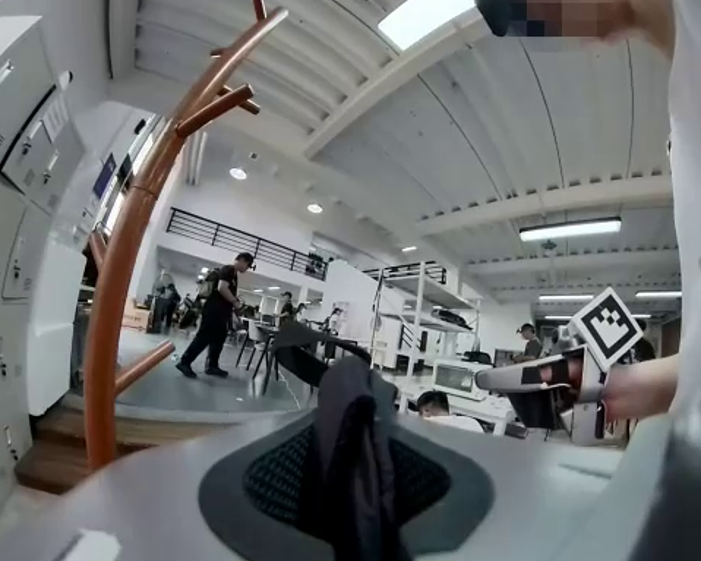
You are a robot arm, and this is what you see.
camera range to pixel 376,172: 2.38 m.
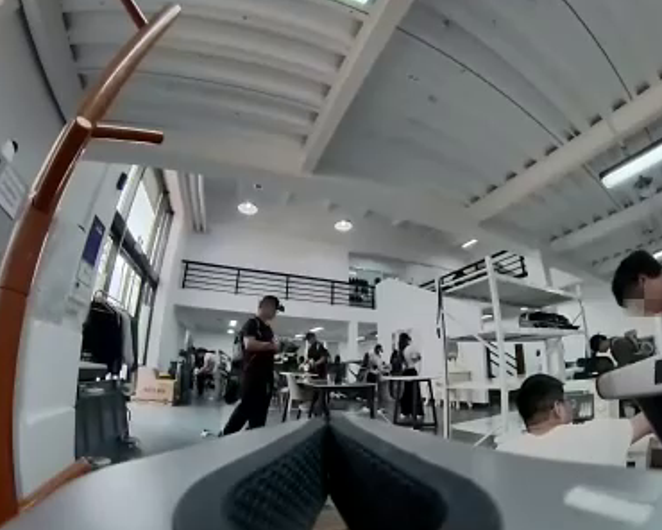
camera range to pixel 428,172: 2.44 m.
